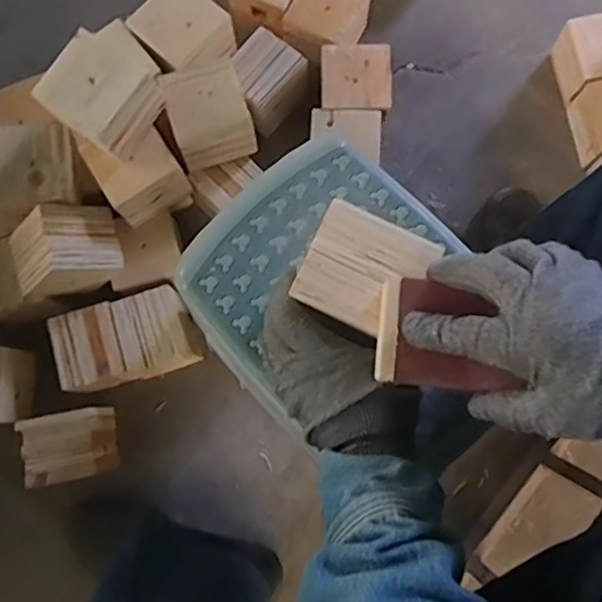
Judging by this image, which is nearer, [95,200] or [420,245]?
[420,245]

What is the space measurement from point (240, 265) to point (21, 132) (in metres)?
0.370

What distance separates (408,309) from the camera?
1.365 ft

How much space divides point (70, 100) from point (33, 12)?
0.442 meters

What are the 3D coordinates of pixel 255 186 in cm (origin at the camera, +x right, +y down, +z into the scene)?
(-4.9, -12.2, 65.3)

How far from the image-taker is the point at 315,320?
1.532ft

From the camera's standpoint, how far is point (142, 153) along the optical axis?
0.754m

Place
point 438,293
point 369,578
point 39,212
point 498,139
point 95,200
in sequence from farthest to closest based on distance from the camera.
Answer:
point 498,139
point 95,200
point 39,212
point 438,293
point 369,578

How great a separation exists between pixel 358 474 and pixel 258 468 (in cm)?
43.8

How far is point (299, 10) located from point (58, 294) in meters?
0.517

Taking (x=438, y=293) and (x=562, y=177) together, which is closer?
(x=438, y=293)

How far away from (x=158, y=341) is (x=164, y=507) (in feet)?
0.874

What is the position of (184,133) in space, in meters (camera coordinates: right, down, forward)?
(-0.140, -0.203, 0.739)

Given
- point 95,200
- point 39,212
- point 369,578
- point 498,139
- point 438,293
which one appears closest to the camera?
point 369,578

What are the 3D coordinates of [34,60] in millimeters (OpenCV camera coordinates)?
(-412, -371, 944)

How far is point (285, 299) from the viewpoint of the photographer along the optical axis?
0.465m

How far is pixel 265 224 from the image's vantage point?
1.855ft

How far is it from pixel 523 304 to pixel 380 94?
1.789 feet

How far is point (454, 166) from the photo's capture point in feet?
2.926

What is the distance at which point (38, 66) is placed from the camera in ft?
3.091

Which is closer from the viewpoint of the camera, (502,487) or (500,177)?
(502,487)

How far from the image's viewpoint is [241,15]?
0.897m

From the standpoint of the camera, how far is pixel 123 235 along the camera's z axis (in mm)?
806
